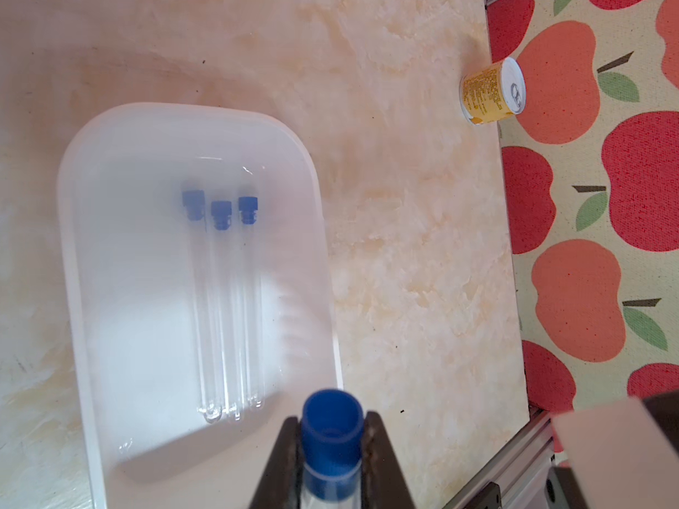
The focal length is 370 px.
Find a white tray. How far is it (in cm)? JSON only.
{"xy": [176, 468], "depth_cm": 26.1}
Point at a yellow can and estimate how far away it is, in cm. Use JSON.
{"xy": [493, 89], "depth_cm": 51.6}
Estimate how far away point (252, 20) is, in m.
0.333
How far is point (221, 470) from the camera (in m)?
0.275
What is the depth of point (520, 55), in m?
0.671
